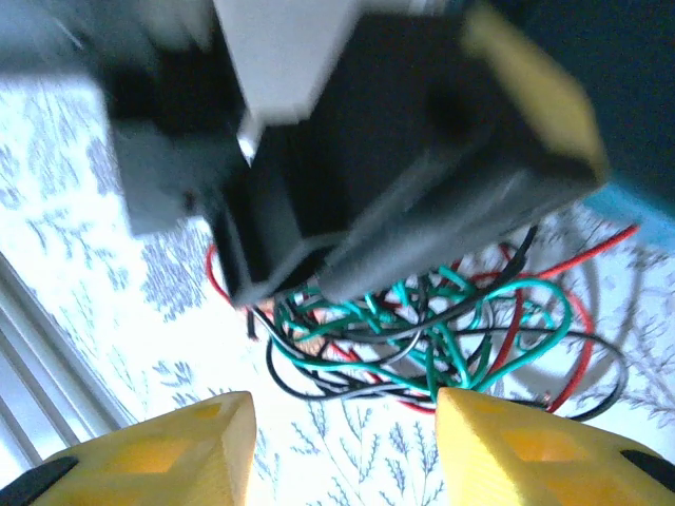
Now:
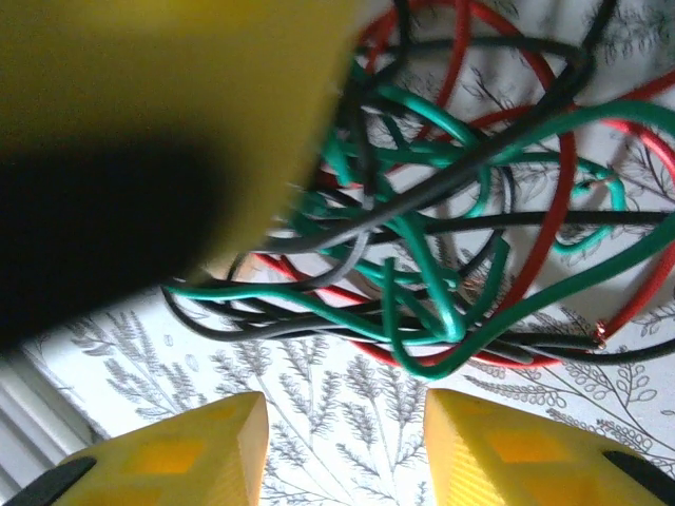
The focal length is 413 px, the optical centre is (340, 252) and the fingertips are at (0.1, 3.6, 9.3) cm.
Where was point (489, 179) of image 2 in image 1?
[481, 309]
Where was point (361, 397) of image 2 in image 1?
[398, 453]
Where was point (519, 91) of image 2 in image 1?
[494, 263]
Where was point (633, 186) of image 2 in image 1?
[559, 317]
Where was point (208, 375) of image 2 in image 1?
[284, 436]
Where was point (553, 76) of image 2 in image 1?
[510, 257]
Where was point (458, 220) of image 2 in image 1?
[463, 331]
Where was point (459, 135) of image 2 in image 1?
[462, 285]
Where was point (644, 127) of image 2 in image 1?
[562, 286]
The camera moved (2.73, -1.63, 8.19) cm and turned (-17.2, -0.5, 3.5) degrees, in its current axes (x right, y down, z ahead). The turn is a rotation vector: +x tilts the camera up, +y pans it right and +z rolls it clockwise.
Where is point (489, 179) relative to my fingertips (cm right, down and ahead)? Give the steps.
Match in image 1: (481, 309)
Lens distortion: small
Without the rotation = (481, 309) rotated by (17.2, 0.5, -3.5) degrees = (485, 175)
Disparity in x = 485 - 489 = -4 px, too small to triangulate
Depth by eye ~ 11.0 cm
Right of the camera = (x - centre x) * depth / focal length = (489 - 340) * 11.0 / 413 = 4.0 cm
Down from the camera = (y - centre y) * depth / focal length = (179 - 252) * 11.0 / 413 = -1.9 cm
Offset = (right, down, depth) - fingertips = (4.0, -1.9, 11.0) - (0.1, 3.6, 9.3) = (3.9, -5.5, 1.7) cm
Would closing now pinch that exact spot? no
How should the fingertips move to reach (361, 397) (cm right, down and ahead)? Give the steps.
Match in image 1: (398, 453)
Lens distortion: small
Without the rotation = (398, 453) rotated by (17.2, 0.5, -3.5) degrees = (404, 312)
Disparity in y = 312 - 397 = -85 px
Pixels from centre = 312 - 252 = 60 px
Depth = (focal length * move down - pixels from centre * move ahead) / disparity = (413 * (-1.63) - 60 * 8.19) / (-85) = (-673.19 - 491.4) / (-85) = -1164.59 / (-85) = 13.7 cm
Right of the camera = (x - centre x) * depth / focal length = (361 - 340) * 13.7 / 413 = 0.7 cm
Down from the camera = (y - centre y) * depth / focal length = (397 - 252) * 13.7 / 413 = 4.8 cm
Offset = (right, down, depth) - fingertips = (0.7, 4.8, 13.7) - (0.1, 3.6, 9.3) = (0.6, 1.2, 4.4) cm
Would closing now pinch that exact spot? no
